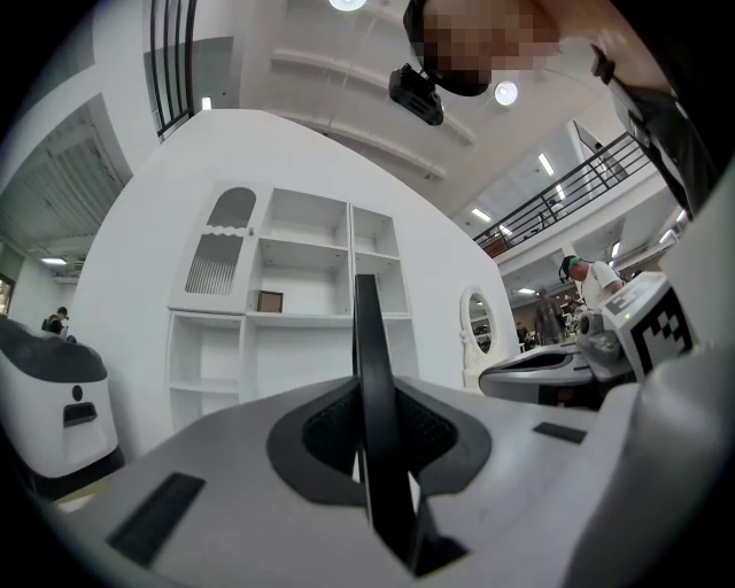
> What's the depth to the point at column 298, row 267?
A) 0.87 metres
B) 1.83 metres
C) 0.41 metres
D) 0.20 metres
A
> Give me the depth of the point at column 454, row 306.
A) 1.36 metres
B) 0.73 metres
A
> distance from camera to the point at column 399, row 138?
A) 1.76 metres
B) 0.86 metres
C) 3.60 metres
C
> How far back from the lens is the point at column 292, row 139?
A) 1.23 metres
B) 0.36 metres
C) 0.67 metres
A
